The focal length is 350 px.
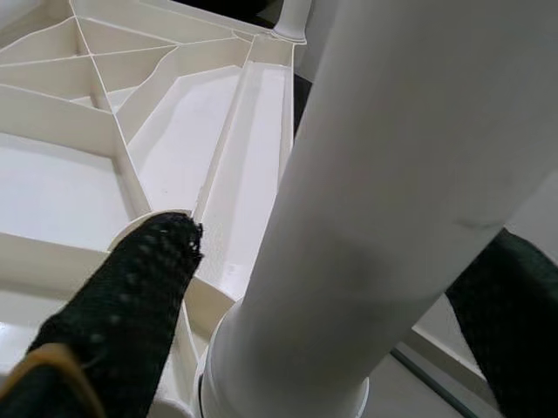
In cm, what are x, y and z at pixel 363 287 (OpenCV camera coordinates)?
(1.6, 1.5, 6.4)

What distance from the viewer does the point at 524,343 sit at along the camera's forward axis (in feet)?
0.211

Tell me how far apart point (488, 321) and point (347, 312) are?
3.1 centimetres

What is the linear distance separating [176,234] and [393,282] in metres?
0.050

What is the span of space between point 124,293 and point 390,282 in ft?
0.161

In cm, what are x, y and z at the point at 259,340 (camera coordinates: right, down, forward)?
(-0.4, 3.1, 8.0)

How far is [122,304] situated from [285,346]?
34mm

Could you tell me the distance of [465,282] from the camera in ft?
0.248

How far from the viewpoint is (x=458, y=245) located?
64 mm

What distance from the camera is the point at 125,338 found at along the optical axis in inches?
2.38

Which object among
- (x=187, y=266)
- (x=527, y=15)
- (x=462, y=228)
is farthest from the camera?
(x=187, y=266)

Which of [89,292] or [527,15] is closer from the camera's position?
[527,15]

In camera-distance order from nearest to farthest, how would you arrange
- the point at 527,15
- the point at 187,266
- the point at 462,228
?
the point at 527,15 → the point at 462,228 → the point at 187,266

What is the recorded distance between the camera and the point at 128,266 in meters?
0.069

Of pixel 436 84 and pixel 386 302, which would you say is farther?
pixel 386 302

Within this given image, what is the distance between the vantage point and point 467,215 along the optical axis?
58 millimetres

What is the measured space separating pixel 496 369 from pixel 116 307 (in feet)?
0.243

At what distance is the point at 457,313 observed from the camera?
7.9 cm

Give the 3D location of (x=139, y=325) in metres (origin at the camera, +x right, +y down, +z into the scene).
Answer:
(-0.025, 0.022, 0.064)

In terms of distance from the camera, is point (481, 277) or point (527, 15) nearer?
point (527, 15)

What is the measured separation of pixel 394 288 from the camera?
0.219 feet

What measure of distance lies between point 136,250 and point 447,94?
6.3 cm

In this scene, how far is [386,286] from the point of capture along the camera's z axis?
65 mm
